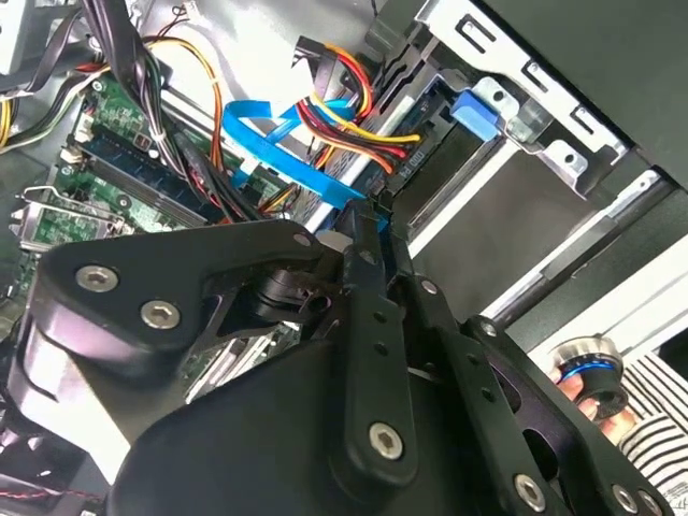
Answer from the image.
the spot at 501,371 z distance from camera: 107 mm.
distance from the spot at 490,158 to the spot at 197,175: 171 mm.
farther one between the spot at 148,203 and the spot at 142,419: The spot at 148,203.
sensor-to-spot at 490,158 distance: 155 mm.
